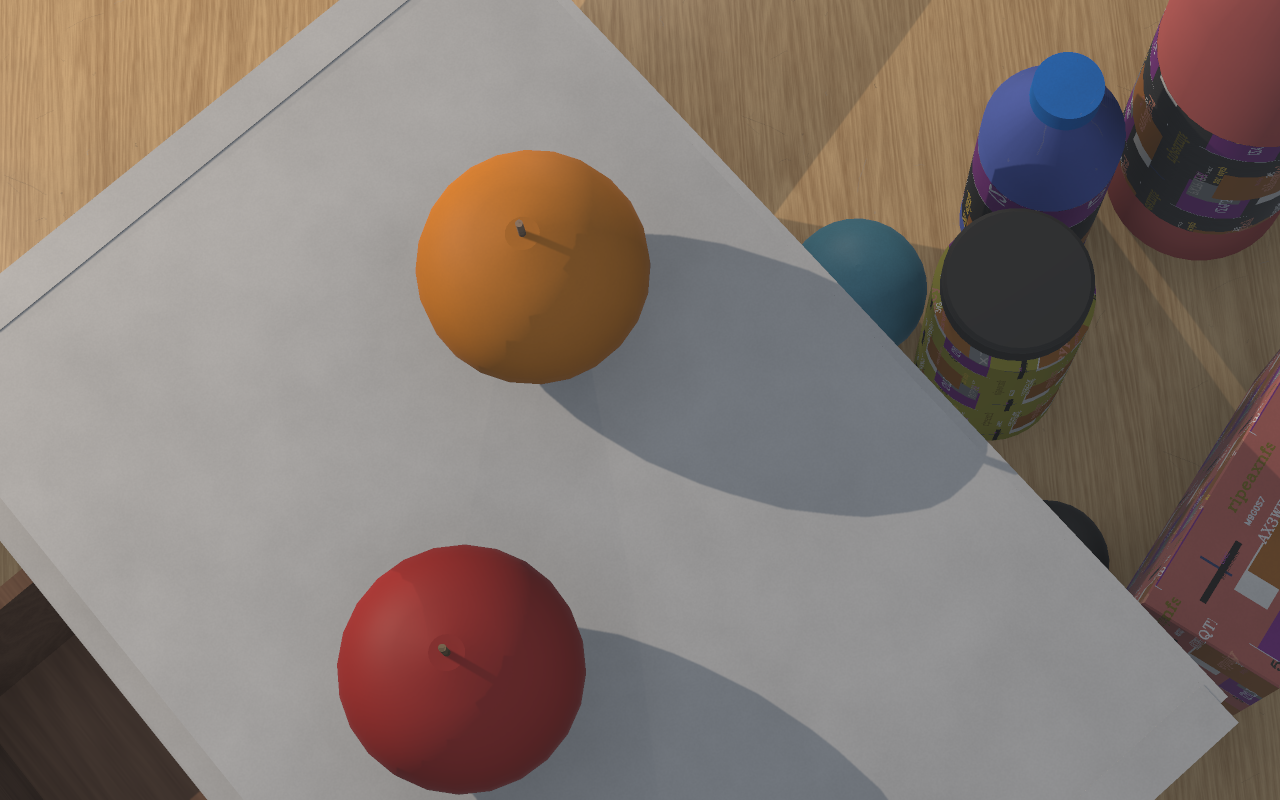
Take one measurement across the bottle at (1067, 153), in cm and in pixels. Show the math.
True span ≈ 6.1 cm
Opposite edges: (979, 132), (1116, 165)
Span in pixels = √((1116 - 979)² + (165 - 132)²) = 141 px
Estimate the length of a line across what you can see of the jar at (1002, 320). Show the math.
True span ≈ 6.7 cm
Opposite edges: (932, 286), (1074, 355)
Span in pixels = √((1074 - 932)² + (355 - 286)²) = 158 px
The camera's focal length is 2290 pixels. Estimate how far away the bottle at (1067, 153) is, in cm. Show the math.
Distance = focal length × true span / span in pixels = 2290 × 6.1 / 141 = 99.1 cm
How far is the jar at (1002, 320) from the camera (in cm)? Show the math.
Distance = focal length × true span / span in pixels = 2290 × 6.7 / 158 = 97.1 cm
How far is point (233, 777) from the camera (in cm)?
77.9
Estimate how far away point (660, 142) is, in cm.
82.8
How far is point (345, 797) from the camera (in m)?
0.776
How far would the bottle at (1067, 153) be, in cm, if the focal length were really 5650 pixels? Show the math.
Distance = focal length × true span / span in pixels = 5650 × 6.1 / 141 = 244.4 cm
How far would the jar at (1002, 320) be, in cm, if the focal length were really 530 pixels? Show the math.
Distance = focal length × true span / span in pixels = 530 × 6.7 / 158 = 22.5 cm
